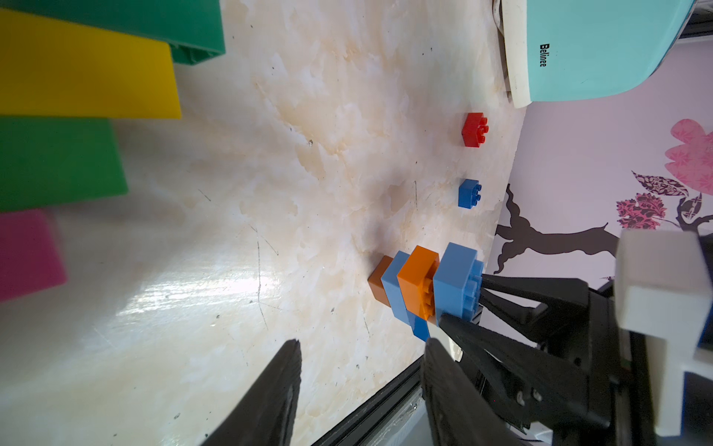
the blue brick near (459, 274) grasp width:
1.2 inches
the blue brick near (459, 274) length:
1.8 inches
